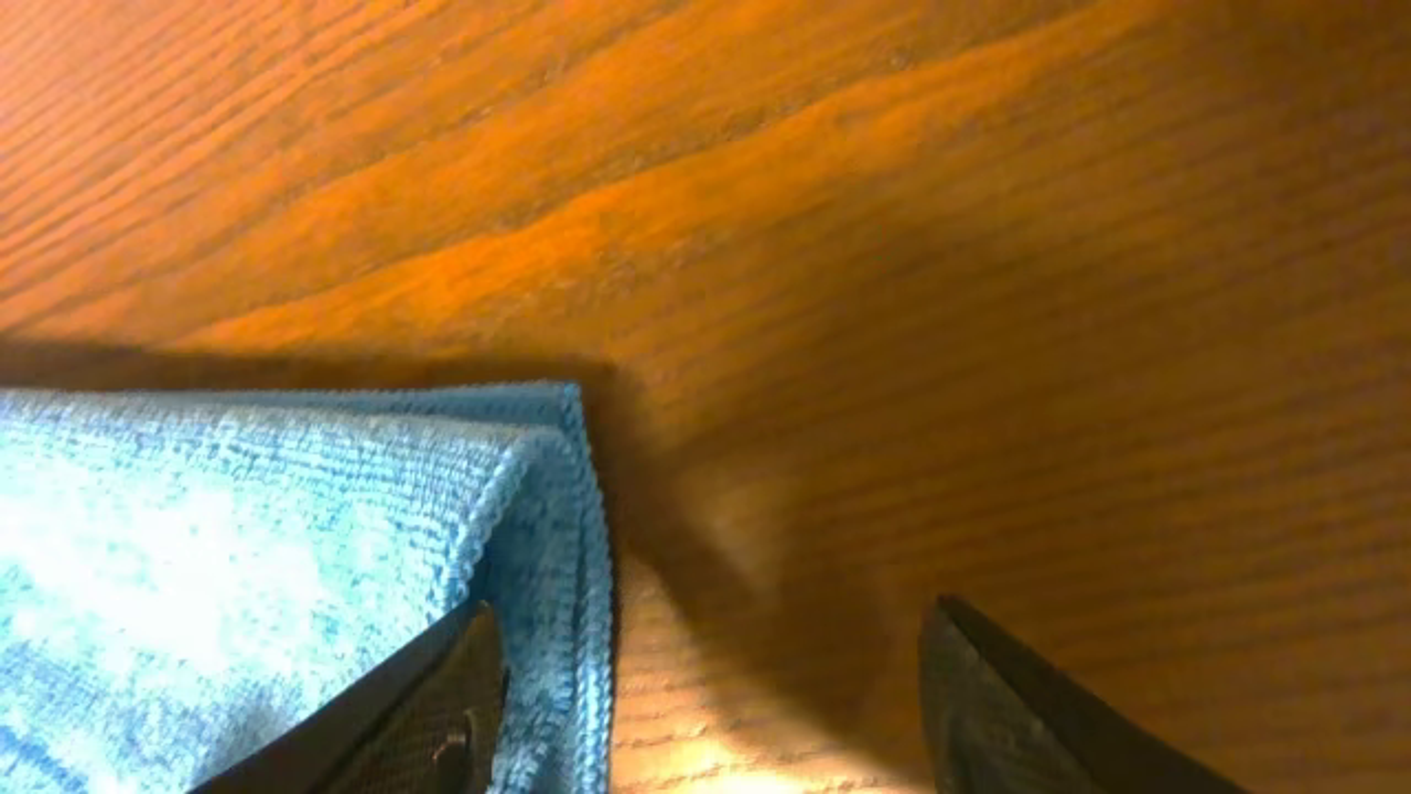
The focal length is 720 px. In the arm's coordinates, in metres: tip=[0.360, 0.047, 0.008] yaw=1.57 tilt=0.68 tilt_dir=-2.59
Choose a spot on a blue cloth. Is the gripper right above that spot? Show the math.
Blue cloth: pixel (252, 530)
Spot straight below the gripper: (746, 631)
Gap right in the picture ≈ -0.083 m
Gap up in the picture ≈ 0.015 m
Picture right, in the arm's axes = (cos(yaw), sin(yaw)) = (cos(1.57), sin(1.57)) = (0.001, 1.000)
Picture up, in the arm's axes = (-sin(yaw), cos(yaw)) = (-1.000, 0.001)
Move = gap right * picture right + gap up * picture up = -0.083 * (0.001, 1.000) + 0.015 * (-1.000, 0.001) = (-0.015, -0.083) m
Target = tip + move = (0.360, 0.047) + (-0.015, -0.083) = (0.345, -0.036) m
Distance to move = sqrt((-0.015)^2 + (-0.083)^2) = 0.084 m
Lined up (within 0.02 m)? 0.084 >= 0.02, so no
